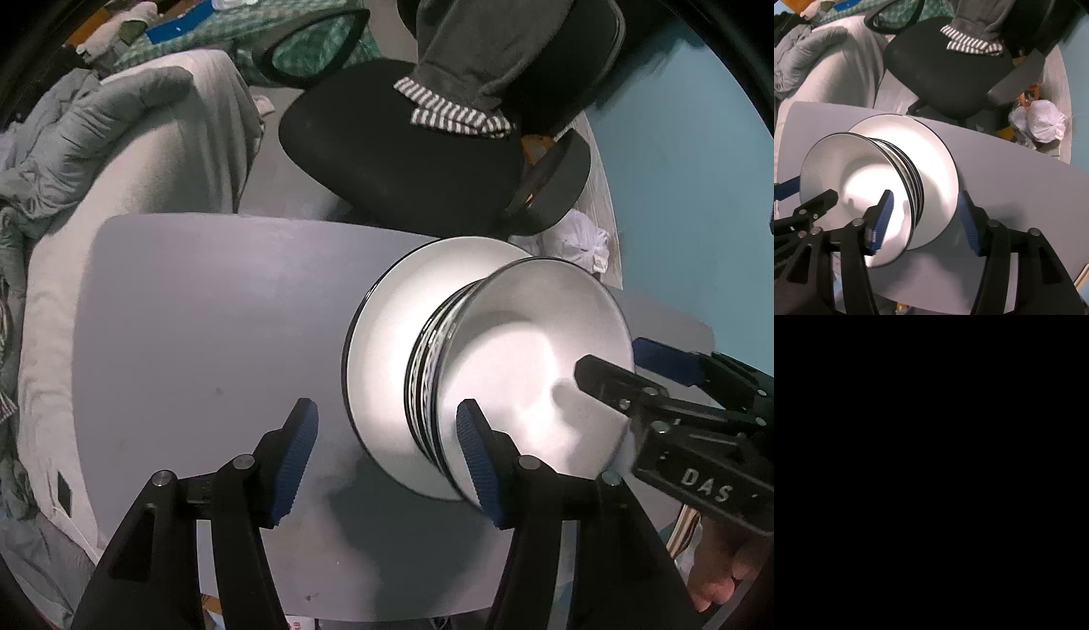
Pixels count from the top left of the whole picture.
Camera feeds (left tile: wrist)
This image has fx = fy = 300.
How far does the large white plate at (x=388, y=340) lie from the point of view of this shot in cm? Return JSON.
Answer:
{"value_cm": 17.5}
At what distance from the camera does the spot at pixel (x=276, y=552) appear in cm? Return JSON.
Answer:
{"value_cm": 19.2}
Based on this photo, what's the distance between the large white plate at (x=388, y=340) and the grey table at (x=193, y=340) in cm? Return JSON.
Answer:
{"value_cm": 15.3}
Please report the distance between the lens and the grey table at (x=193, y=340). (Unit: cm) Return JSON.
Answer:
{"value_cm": 19.8}
